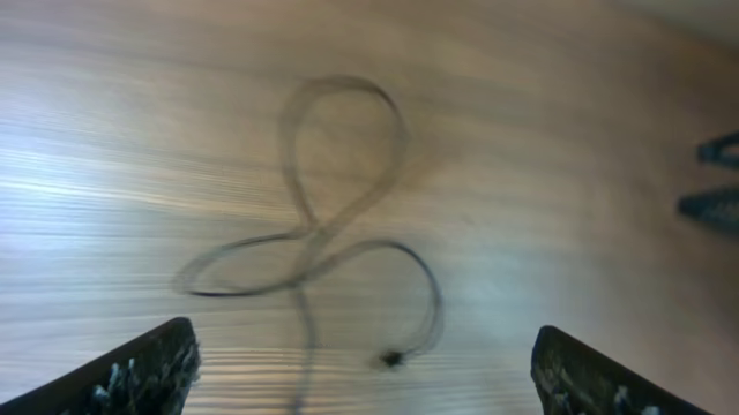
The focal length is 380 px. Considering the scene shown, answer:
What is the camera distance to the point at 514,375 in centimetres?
44.0

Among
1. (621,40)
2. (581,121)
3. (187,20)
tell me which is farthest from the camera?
(621,40)

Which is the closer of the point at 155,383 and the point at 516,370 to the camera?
the point at 155,383

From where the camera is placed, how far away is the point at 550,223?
1.583 feet

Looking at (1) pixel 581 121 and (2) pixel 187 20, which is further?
(1) pixel 581 121

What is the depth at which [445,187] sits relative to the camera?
43.4 centimetres

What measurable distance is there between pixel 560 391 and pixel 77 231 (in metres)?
0.365

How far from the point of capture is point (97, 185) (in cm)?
31.7

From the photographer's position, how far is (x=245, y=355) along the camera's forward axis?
1.124 ft

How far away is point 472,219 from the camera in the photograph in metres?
0.442

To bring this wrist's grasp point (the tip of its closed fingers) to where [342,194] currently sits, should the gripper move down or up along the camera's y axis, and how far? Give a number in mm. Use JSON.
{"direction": "up", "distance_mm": 48}

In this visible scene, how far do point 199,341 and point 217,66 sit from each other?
0.259 meters

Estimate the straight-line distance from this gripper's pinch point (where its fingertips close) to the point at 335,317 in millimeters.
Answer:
291

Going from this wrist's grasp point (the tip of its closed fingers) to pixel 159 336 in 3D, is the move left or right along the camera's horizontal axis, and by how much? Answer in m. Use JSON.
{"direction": "left", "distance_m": 0.044}

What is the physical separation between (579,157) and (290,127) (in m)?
0.391

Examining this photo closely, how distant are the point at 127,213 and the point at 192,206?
0.052m

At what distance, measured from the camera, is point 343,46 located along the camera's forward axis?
0.408 metres

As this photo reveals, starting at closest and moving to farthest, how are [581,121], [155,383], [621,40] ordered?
[155,383]
[581,121]
[621,40]

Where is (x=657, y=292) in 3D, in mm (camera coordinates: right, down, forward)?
(417, 122, 538)

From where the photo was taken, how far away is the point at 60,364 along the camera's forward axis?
29.5 centimetres

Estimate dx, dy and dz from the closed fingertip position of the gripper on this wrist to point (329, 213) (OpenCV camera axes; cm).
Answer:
(-4.1, -2.8, 28.8)

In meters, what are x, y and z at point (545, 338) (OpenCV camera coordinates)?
(0.043, 0.032, 0.090)

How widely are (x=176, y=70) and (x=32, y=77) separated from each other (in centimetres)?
10.9

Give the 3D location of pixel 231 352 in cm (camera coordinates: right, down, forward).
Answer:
(-12.6, 13.1, 33.9)

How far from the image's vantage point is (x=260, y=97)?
372 millimetres

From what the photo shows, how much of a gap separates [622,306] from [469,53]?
40.1 centimetres

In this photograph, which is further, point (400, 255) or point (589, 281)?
point (589, 281)
